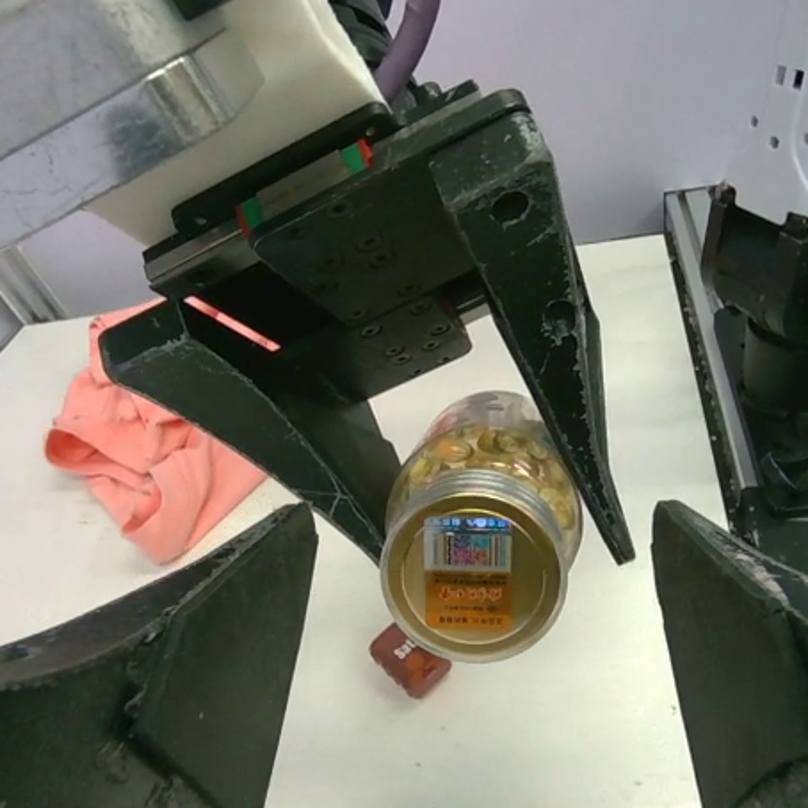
Operator: Robot, is the red box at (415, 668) under 6.1 inches from your finger tips? Return a boolean.
Robot: false
